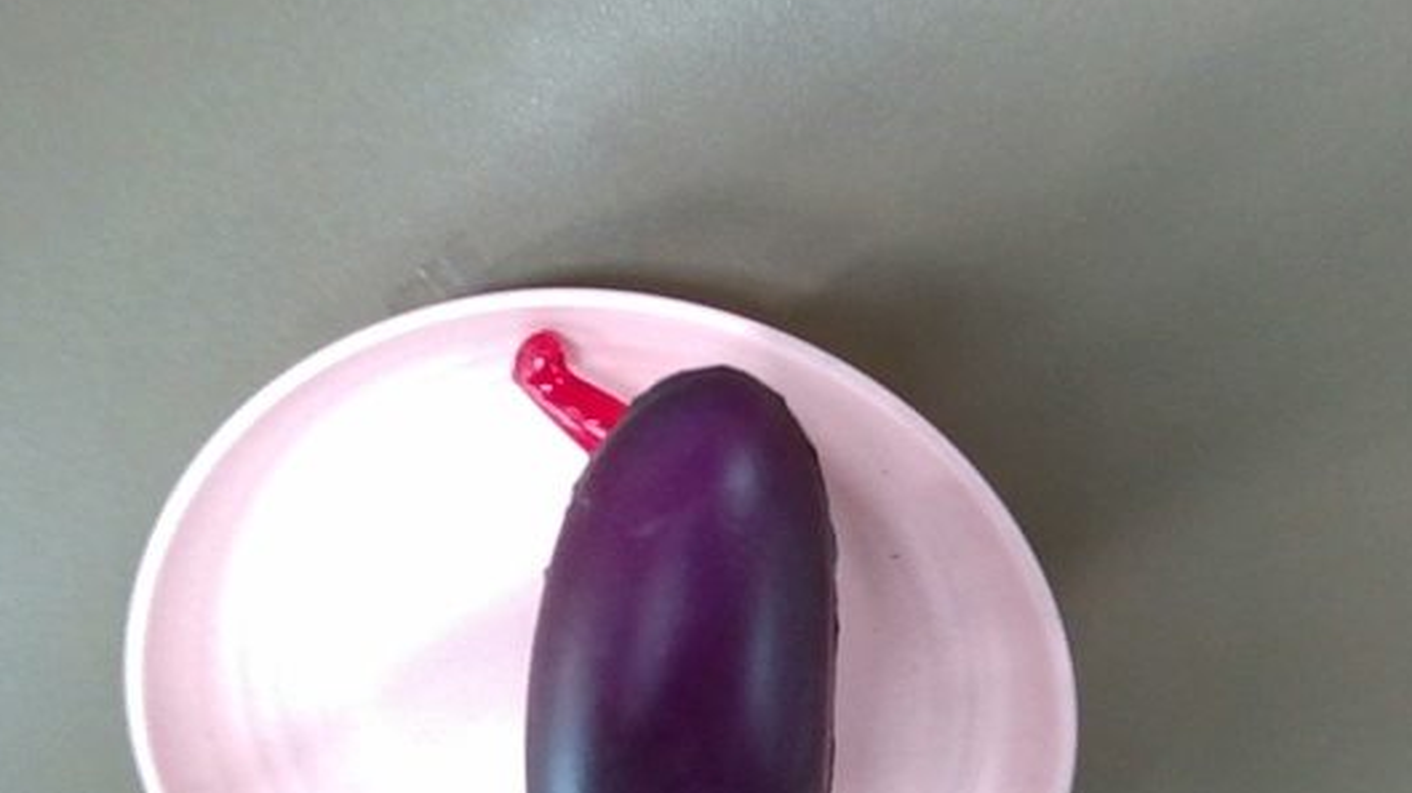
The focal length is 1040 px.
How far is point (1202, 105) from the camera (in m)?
0.198
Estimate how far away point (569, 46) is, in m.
0.198
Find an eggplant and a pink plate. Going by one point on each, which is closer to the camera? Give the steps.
Eggplant: at (687, 628), depth ≈ 12.0 cm
Pink plate: at (332, 615), depth ≈ 22.6 cm
Depths: 12.0 < 22.6
Closer: eggplant
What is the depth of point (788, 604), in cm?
12.4
